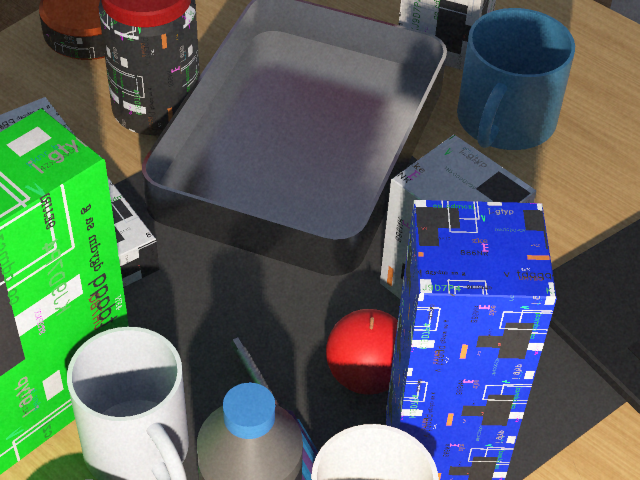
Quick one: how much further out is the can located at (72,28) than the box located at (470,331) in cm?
Around 40.0 centimeters, I think.

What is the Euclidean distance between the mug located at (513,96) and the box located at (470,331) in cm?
Around 37.1 centimeters.

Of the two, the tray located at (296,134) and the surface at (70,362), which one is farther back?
That's the tray located at (296,134).

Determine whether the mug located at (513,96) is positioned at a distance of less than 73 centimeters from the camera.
no

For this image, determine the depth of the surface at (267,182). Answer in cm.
100.0 centimeters.

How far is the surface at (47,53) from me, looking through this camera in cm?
I'd say 110.4 centimeters.

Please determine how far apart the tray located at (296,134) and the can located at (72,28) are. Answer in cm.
About 22.2 centimeters.

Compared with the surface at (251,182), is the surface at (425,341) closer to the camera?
yes

